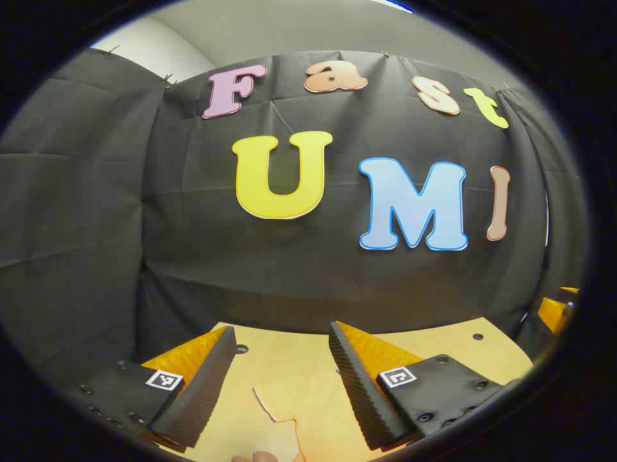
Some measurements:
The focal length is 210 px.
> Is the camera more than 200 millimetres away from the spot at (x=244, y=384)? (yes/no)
Yes.
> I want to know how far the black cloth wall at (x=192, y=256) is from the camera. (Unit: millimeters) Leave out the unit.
702
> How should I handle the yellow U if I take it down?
Gently, by its edges.
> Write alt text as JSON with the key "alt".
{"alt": "Fisheye view of colorful letters on a black cloth backdrop, with two gripper fingers over a pale tabletop."}
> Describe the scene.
A fisheye camera looks past two dark gripper fingers with orange parts and square black-and-white markers. Below them is a pale wooden-looking surface, and behind it hangs a creased black cloth. Colorful letters on the cloth spell "Fast UMI".
